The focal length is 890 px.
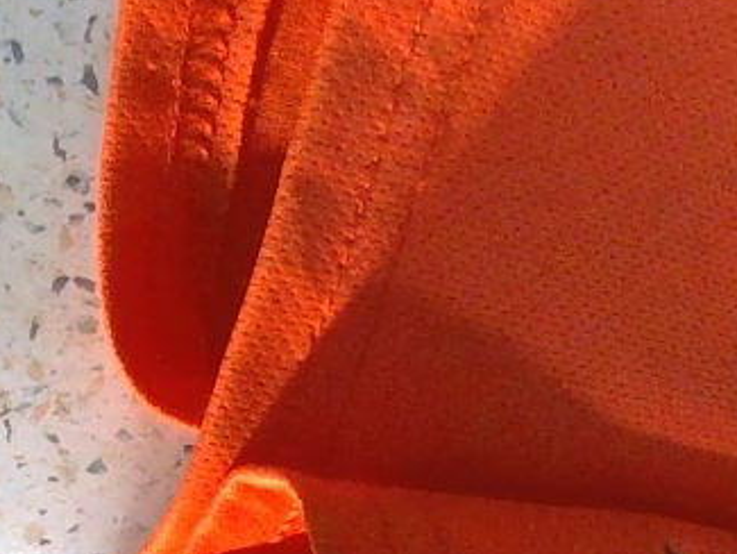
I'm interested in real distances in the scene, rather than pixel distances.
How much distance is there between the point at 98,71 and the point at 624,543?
8.8cm

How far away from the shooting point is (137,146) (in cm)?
10.9

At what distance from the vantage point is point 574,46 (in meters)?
0.11

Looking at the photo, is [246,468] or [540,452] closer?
[246,468]

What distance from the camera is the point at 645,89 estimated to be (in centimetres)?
11.4

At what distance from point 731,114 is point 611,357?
3.5 cm

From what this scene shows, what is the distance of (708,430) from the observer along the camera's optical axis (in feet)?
0.41

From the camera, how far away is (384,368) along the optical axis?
10.9 cm

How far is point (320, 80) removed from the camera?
3.94 inches

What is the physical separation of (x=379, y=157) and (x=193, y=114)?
1.01 inches

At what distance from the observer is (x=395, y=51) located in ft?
0.33

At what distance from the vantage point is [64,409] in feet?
0.39

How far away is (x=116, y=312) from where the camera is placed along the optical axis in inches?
4.33

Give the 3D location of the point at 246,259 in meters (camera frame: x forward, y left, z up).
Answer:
(0.115, 0.016, 0.002)

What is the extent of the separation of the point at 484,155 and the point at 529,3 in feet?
0.06

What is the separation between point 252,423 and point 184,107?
4.0cm

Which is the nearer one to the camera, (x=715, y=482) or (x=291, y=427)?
(x=291, y=427)

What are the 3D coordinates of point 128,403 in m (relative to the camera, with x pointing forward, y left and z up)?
(0.121, 0.034, -0.018)

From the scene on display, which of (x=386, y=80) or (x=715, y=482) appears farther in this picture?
(x=715, y=482)

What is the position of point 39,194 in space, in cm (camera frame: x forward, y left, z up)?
(11.2, 4.2, 1.1)

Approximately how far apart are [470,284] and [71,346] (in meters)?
0.05
